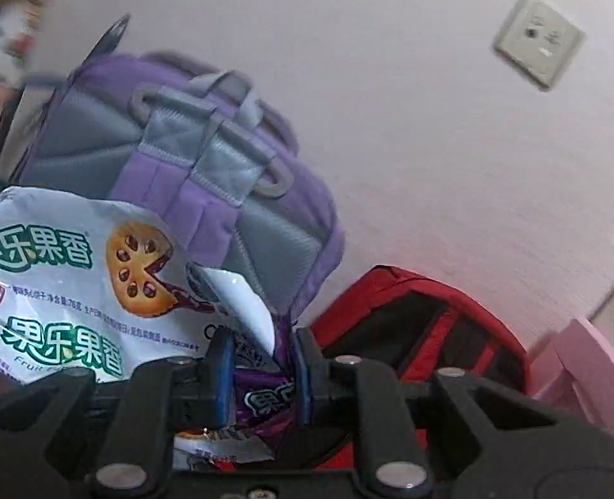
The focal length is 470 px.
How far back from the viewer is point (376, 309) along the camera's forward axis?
503 mm

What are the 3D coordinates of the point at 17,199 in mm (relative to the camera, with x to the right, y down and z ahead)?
(-101, -17, 144)

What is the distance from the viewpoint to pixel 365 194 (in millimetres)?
540

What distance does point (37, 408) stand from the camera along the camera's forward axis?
7.3 cm

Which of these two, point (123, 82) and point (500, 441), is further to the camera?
point (123, 82)

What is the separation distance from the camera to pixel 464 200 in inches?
20.66

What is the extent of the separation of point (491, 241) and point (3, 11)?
0.53 metres

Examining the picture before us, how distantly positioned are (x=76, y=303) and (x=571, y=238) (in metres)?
0.55

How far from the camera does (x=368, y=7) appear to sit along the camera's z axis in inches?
18.29

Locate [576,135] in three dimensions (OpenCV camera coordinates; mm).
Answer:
(316, -127, 475)

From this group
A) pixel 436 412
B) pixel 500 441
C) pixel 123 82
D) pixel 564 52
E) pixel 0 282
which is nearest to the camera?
pixel 500 441

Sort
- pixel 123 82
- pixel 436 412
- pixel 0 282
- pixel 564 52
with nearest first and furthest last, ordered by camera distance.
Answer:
pixel 436 412
pixel 0 282
pixel 123 82
pixel 564 52

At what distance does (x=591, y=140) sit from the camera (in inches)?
18.64

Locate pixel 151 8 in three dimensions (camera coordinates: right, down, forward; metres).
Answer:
(-0.183, -0.289, 0.494)

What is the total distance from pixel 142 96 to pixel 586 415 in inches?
21.89

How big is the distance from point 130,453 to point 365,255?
1.684 ft

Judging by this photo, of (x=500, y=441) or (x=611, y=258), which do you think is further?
(x=611, y=258)

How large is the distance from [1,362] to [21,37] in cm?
12.9

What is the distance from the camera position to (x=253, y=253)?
1.285ft

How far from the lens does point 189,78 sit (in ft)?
1.19

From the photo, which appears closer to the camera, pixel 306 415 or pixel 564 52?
pixel 306 415

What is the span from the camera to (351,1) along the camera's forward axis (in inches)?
18.30

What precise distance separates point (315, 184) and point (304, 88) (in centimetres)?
18.2
